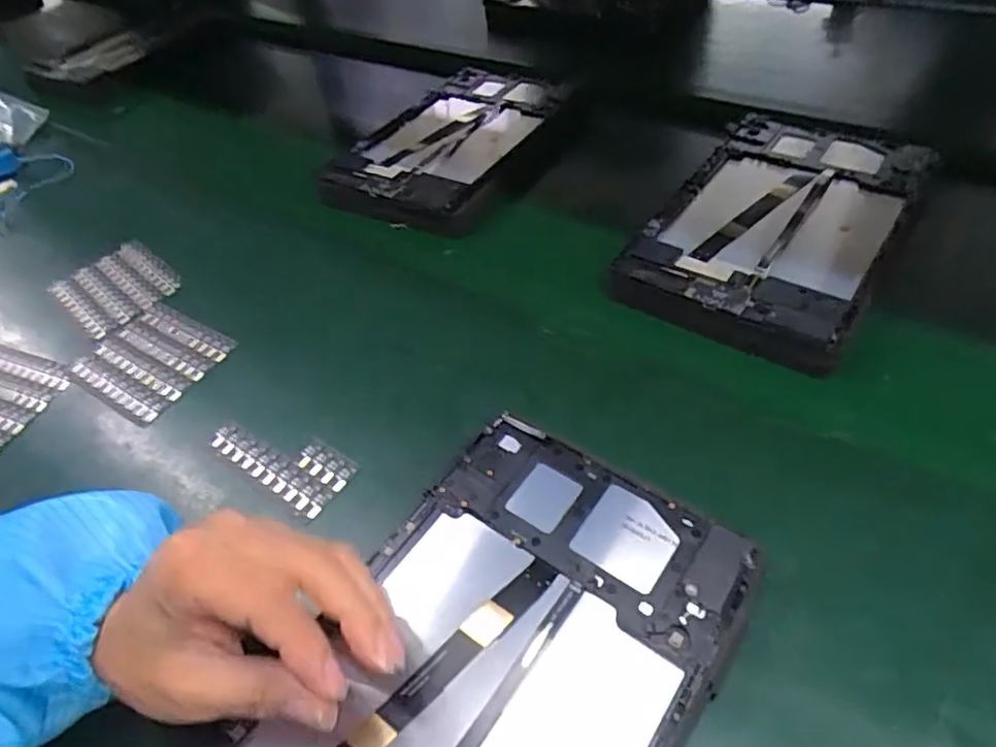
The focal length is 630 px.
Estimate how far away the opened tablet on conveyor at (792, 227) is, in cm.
45.2
